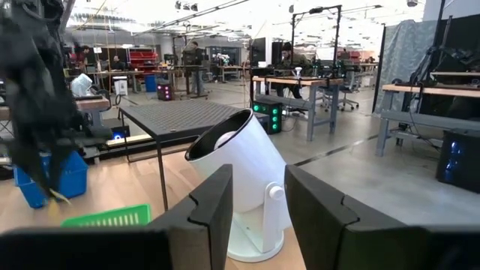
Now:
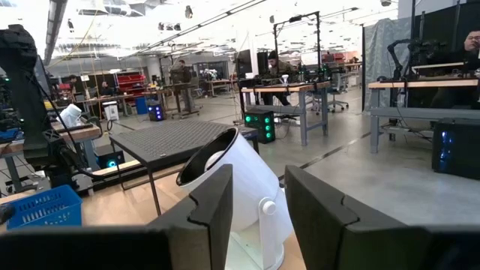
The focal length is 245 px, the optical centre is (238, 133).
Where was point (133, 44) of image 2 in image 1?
[148, 21]
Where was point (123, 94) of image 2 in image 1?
[134, 70]
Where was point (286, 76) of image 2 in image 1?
[299, 69]
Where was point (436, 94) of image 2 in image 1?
[453, 103]
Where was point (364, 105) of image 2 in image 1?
[374, 107]
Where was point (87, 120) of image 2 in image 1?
[97, 91]
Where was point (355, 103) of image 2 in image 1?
[365, 104]
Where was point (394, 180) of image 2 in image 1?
[395, 185]
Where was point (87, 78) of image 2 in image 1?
[100, 50]
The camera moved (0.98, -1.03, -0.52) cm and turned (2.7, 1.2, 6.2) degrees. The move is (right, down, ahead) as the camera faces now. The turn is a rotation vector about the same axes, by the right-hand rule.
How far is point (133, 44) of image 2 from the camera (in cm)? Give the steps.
In image 1: (148, 21)
Lens distortion: small
Without the rotation = (148, 21) rotated by (-2.7, -1.2, -6.2) degrees = (133, 44)
Disparity in x = 133 − 133 = 0 px, too small to triangulate
Depth ≈ 478.0 cm
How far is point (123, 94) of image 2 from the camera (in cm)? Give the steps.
In image 1: (134, 70)
Lens distortion: small
Without the rotation = (134, 70) rotated by (-2.7, -1.2, -6.2) degrees = (123, 93)
Disparity in y = 93 − 94 = -1 px, too small to triangulate
Depth ≈ 483.0 cm
